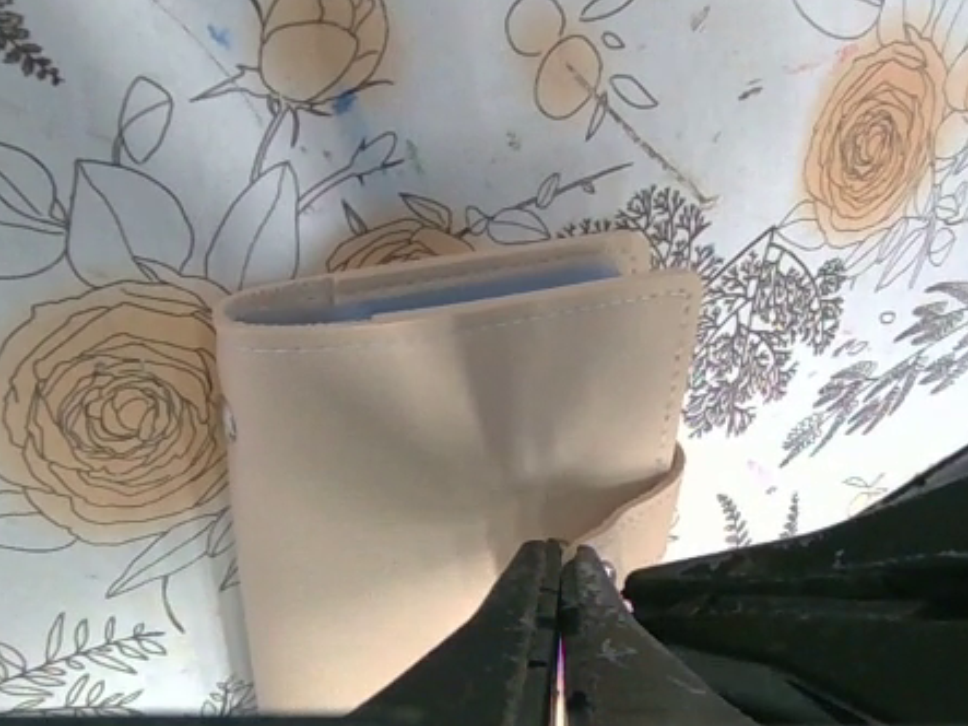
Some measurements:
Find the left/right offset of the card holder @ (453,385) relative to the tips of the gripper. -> 1.3cm to the left
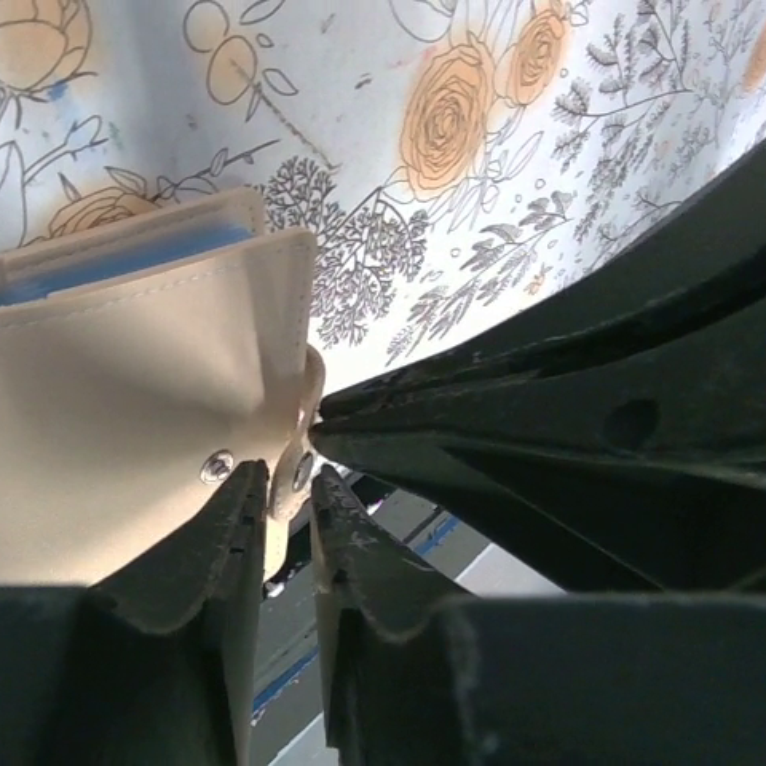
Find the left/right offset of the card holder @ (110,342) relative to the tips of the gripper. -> 3.0cm to the left
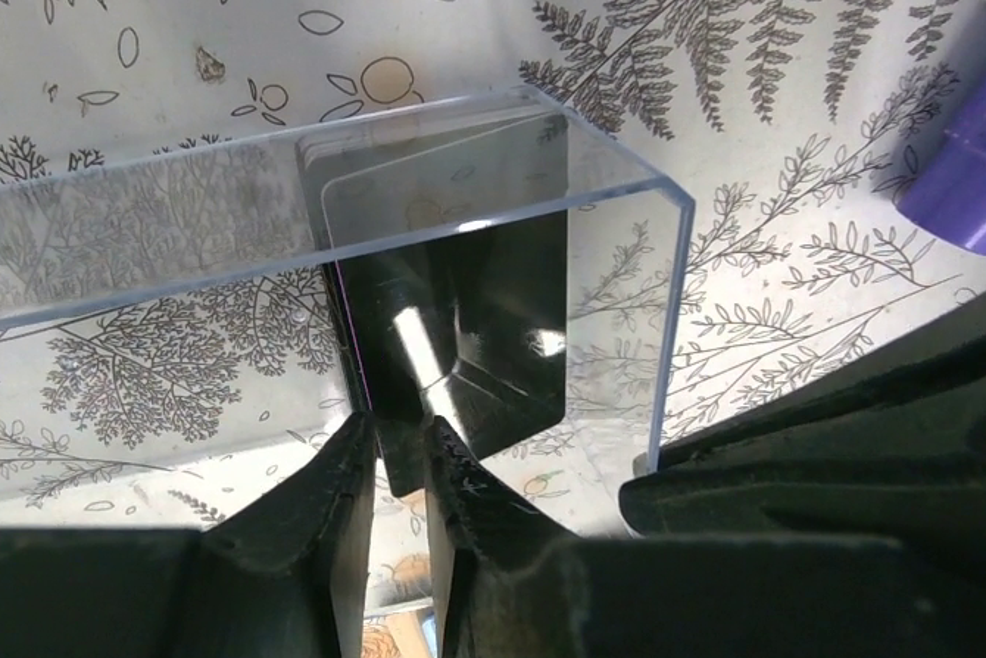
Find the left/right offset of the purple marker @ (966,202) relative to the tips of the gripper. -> 13.8cm to the right
